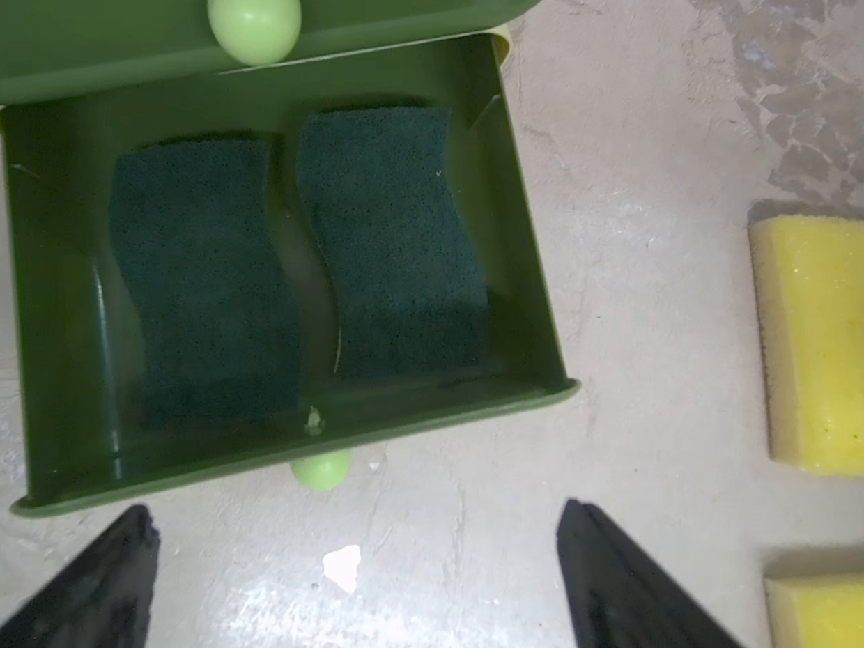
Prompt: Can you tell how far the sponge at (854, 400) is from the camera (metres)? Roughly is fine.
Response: 0.22 m

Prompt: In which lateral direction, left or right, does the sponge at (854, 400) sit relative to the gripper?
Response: right

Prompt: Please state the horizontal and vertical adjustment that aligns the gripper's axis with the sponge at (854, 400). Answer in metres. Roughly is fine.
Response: right: 0.23 m, down: 0.06 m

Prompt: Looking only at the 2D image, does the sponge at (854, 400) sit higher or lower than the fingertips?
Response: higher

